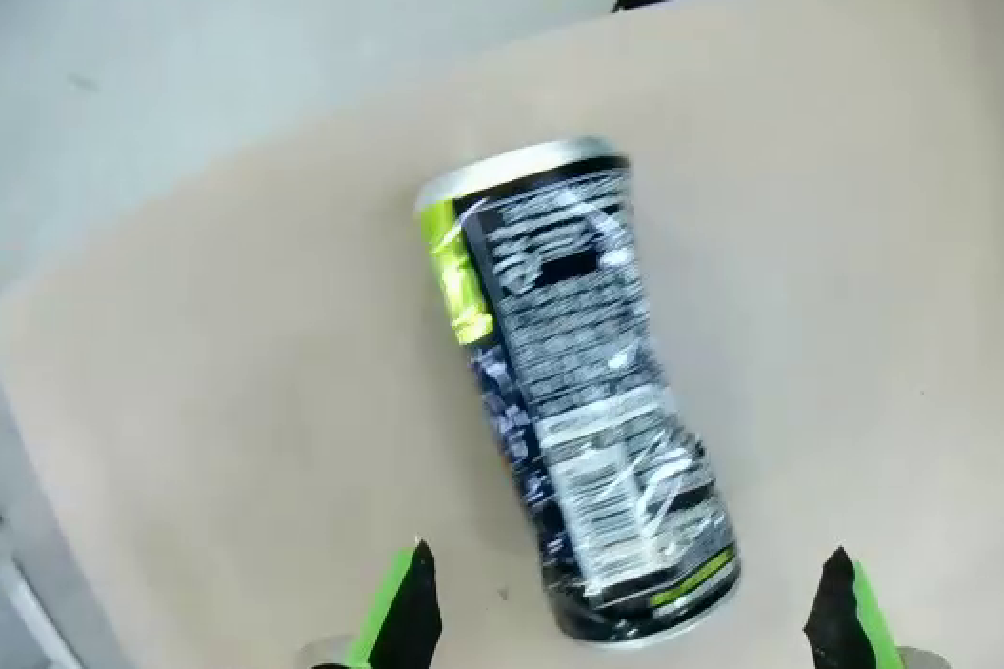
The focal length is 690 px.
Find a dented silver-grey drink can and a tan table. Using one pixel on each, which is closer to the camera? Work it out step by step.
Dented silver-grey drink can: pixel (580, 395), depth ≈ 14.6 cm
Tan table: pixel (955, 225), depth ≈ 19.6 cm
Depths: 14.6 < 19.6
Closer: dented silver-grey drink can
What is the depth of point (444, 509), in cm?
19.4
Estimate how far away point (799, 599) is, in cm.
21.5
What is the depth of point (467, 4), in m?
0.869
